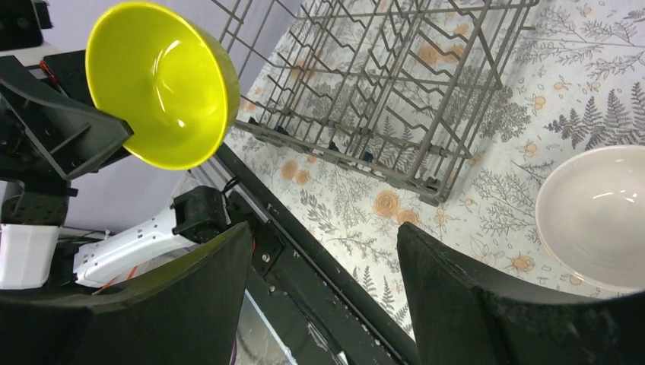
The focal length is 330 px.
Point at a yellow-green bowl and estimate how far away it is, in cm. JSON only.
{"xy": [162, 75], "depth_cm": 26.0}
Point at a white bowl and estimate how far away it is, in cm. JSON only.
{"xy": [589, 203], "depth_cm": 30.9}
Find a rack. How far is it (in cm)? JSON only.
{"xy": [375, 90], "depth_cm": 54.2}
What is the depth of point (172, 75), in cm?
25.8
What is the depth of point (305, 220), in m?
0.558
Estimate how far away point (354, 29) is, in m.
0.611
